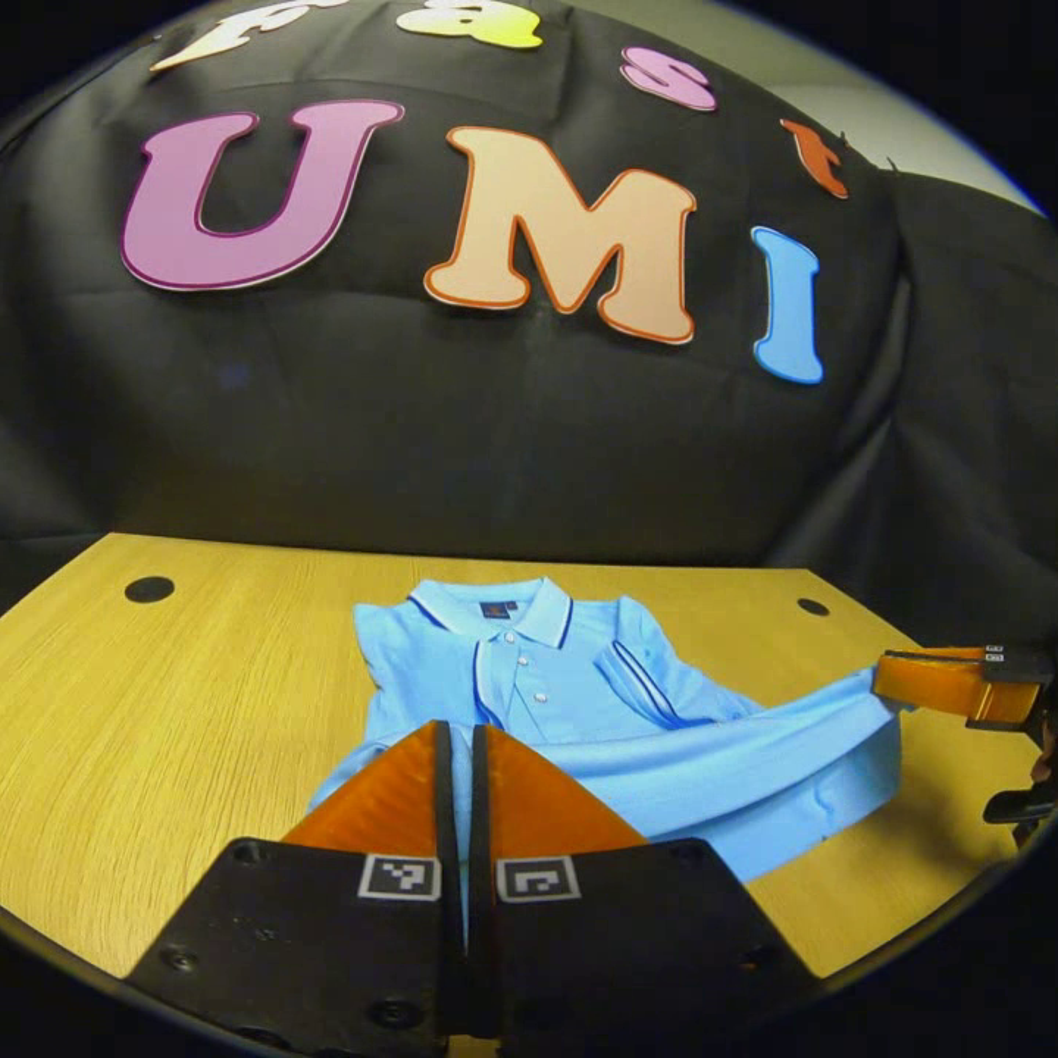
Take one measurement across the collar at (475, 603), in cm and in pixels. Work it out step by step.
Actual span: about 15.5 cm
Edges: (409, 596), (569, 614)
Apparent span = sqrt((569 - 409)^2 + (614 - 596)^2) = 161 px
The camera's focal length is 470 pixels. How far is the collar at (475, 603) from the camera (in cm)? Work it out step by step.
Depth = focal length * actual span / apparent span = 470 * 15.5 / 161 = 45.2 cm
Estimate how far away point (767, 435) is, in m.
0.567
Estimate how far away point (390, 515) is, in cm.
53.2
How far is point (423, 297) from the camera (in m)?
0.427
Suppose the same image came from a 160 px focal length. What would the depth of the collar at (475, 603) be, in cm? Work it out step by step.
Depth = focal length * actual span / apparent span = 160 * 15.5 / 161 = 15.4 cm
